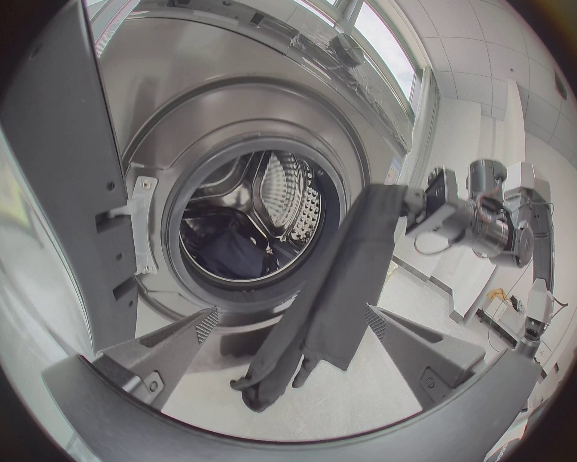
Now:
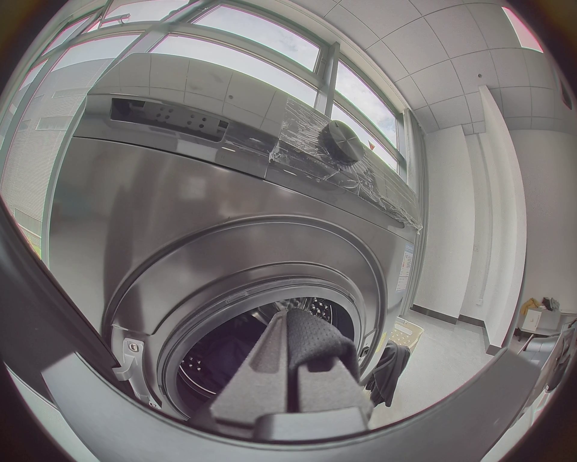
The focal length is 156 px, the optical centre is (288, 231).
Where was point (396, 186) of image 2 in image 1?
[392, 103]
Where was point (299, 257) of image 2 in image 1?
[303, 123]
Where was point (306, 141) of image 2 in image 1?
[319, 40]
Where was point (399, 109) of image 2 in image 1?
[420, 65]
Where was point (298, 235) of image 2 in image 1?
[304, 104]
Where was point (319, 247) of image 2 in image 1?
[320, 121]
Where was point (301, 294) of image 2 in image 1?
[301, 152]
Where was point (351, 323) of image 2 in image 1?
[338, 205]
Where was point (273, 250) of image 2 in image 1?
[284, 109]
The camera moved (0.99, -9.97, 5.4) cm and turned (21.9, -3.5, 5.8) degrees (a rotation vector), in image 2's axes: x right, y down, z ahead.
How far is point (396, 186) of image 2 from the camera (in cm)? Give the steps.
Same point in image 1: (392, 103)
Lens distortion: too large to triangulate
Estimated depth ≈ 24.8 cm
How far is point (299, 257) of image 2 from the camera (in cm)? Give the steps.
Same point in image 1: (303, 123)
Lens distortion: too large to triangulate
Estimated depth ≈ 17.4 cm
